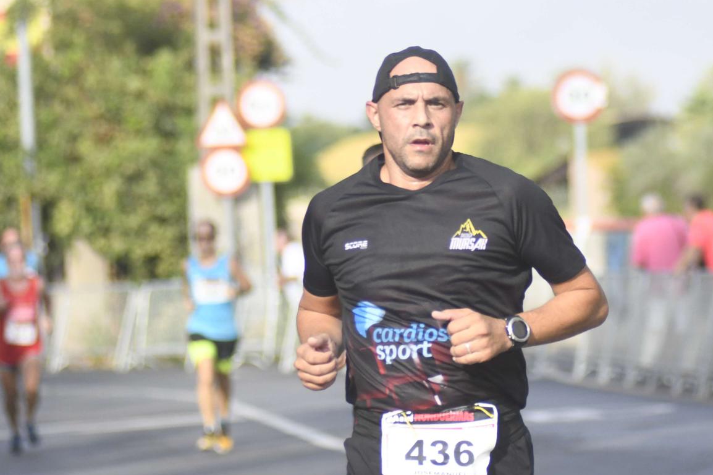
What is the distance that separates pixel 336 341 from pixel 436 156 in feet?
1.87

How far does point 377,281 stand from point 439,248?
19 cm

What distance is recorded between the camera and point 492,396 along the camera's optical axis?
502 centimetres

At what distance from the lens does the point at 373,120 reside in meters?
5.22

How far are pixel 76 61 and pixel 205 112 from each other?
26.9 ft

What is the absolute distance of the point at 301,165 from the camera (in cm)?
4000

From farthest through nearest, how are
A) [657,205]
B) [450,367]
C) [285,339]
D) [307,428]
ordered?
1. [285,339]
2. [657,205]
3. [307,428]
4. [450,367]

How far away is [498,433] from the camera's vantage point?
16.4 ft

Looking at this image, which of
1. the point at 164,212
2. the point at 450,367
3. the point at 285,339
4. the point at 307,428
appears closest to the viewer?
the point at 450,367

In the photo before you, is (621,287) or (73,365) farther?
(73,365)

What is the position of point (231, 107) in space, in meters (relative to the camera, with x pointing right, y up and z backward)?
(-1.85, 1.93, -28.20)

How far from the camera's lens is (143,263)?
3578 cm

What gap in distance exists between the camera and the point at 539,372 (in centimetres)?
2357

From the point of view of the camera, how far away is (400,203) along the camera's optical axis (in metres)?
5.09

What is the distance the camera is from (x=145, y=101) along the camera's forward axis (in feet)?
117

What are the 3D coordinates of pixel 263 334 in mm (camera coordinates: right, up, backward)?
(-1378, -1433, -28362)

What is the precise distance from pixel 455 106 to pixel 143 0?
31919 mm

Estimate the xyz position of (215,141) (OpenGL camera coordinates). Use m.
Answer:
(-1.82, 1.25, -24.72)

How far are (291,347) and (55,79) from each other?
11011 mm

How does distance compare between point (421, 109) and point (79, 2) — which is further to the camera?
point (79, 2)

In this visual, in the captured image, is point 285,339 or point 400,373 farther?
point 285,339

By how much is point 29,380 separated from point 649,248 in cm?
762

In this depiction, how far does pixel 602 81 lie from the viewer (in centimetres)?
2091
